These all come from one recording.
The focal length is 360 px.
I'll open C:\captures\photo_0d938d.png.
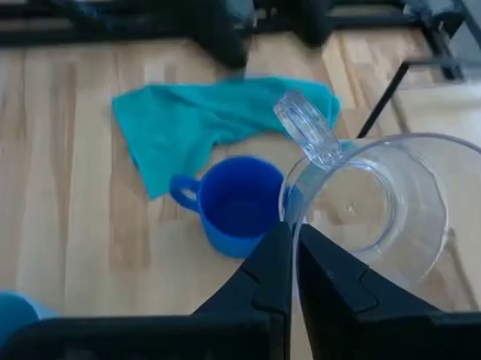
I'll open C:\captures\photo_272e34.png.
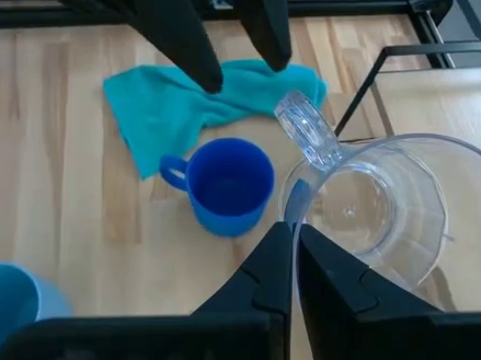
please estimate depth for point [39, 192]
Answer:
~42.5 centimetres
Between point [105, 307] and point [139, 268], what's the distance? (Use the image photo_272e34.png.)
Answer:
~4.9 centimetres
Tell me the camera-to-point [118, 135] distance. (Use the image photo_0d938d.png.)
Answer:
~45.8 centimetres
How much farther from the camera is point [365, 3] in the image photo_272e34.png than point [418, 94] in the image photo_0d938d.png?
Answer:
24.2 centimetres
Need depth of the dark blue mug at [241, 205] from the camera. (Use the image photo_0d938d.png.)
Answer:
~40.4 centimetres
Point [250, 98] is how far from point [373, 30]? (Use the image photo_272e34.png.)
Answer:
~26.0 centimetres
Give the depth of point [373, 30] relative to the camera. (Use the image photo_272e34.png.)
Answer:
~56.2 centimetres
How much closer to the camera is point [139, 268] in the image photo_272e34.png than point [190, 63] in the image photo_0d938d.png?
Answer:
11.7 centimetres
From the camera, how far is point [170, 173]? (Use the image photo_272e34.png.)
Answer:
~39.4 centimetres
